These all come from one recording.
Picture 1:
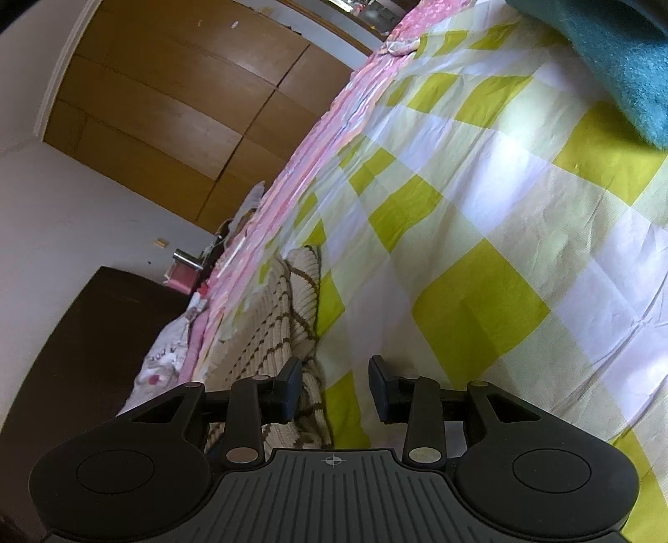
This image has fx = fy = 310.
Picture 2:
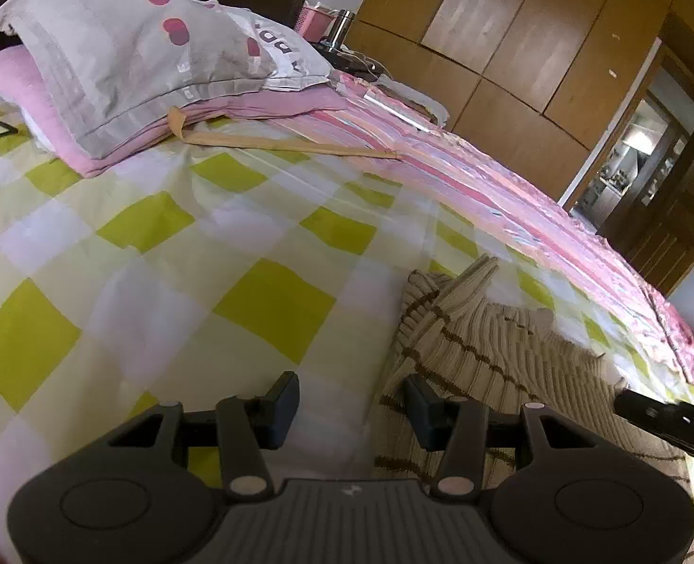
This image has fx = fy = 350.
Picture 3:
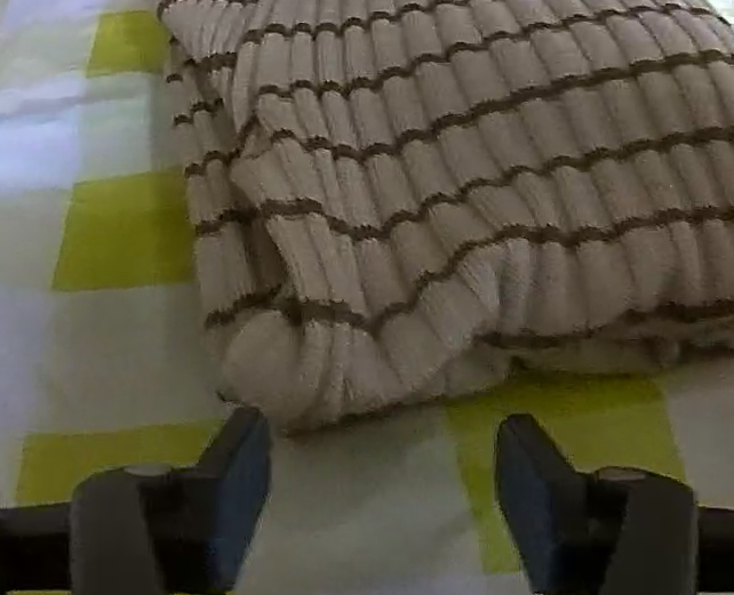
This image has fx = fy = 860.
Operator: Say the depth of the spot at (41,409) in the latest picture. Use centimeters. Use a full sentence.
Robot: The distance between the lens and the spot at (41,409) in the latest picture is 22.4 centimetres.
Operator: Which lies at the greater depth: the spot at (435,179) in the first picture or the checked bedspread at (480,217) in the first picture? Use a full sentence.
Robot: Between the spot at (435,179) in the first picture and the checked bedspread at (480,217) in the first picture, the greater distance from the camera belongs to the spot at (435,179) in the first picture.
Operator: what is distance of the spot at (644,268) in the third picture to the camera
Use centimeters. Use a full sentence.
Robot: The depth of the spot at (644,268) in the third picture is 19.6 centimetres.
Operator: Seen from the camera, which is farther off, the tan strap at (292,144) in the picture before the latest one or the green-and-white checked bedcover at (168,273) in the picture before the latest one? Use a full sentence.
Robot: Between the tan strap at (292,144) in the picture before the latest one and the green-and-white checked bedcover at (168,273) in the picture before the latest one, the one lying at greater depth is the tan strap.
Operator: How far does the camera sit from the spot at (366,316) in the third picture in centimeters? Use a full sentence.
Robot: Relative to the camera, the spot at (366,316) in the third picture sits at a depth of 19.3 centimetres.
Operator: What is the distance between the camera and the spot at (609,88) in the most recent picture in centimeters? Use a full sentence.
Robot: Judging by eye, the spot at (609,88) in the most recent picture is 23.0 centimetres from the camera.
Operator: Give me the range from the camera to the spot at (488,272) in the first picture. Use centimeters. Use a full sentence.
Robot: Along the camera's viewing axis, the spot at (488,272) in the first picture is 13.4 centimetres out.
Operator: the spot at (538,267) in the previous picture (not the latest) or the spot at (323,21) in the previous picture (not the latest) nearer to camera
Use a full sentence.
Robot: Of the spot at (538,267) in the previous picture (not the latest) and the spot at (323,21) in the previous picture (not the latest), the shallower in depth is the spot at (538,267) in the previous picture (not the latest).
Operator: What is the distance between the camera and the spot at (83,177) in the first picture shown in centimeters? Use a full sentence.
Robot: The range from the camera to the spot at (83,177) in the first picture shown is 177.8 centimetres.
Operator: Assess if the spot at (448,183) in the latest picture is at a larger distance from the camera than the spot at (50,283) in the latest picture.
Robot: nope
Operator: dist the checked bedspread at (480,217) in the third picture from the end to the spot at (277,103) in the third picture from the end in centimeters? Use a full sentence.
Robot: Taking depth into account, the checked bedspread at (480,217) in the third picture from the end and the spot at (277,103) in the third picture from the end are 220.8 centimetres apart.
